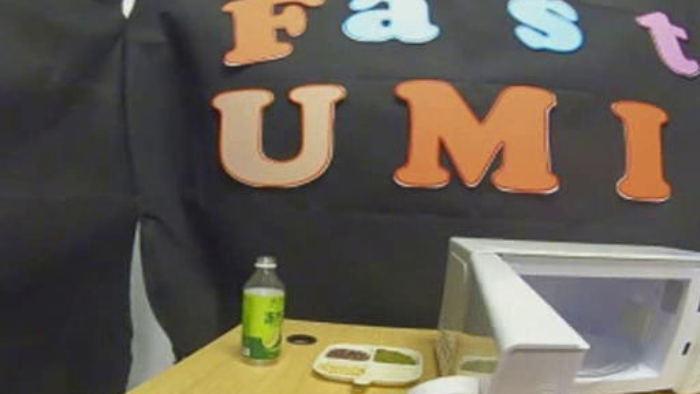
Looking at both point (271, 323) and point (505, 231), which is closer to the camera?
point (271, 323)

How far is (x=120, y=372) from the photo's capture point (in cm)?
102.7

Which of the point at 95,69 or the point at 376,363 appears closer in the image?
the point at 376,363

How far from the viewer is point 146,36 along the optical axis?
1.13m

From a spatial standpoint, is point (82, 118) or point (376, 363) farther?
point (82, 118)

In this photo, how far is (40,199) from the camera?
2.606 feet

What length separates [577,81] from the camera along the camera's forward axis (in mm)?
901

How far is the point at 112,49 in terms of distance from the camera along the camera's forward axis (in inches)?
43.43

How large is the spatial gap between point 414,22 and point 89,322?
3.875ft

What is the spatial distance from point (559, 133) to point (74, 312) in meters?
1.24

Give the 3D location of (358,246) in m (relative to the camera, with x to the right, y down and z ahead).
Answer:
(0.022, 0.130, 1.007)

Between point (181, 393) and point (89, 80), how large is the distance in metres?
0.96

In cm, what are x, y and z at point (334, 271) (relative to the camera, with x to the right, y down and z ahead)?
(-3.5, 20.0, 102.1)

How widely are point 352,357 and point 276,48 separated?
2.763 ft

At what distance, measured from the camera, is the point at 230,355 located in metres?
0.66

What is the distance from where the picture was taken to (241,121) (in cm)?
105.4

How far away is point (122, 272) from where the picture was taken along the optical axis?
3.477ft
